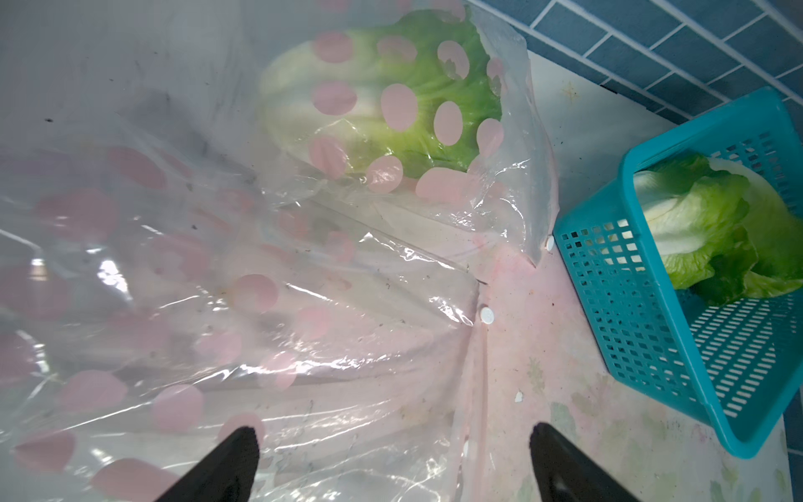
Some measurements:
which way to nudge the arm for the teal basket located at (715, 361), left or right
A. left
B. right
B.
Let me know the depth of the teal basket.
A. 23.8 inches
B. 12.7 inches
B.
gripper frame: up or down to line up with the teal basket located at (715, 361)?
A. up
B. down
B.
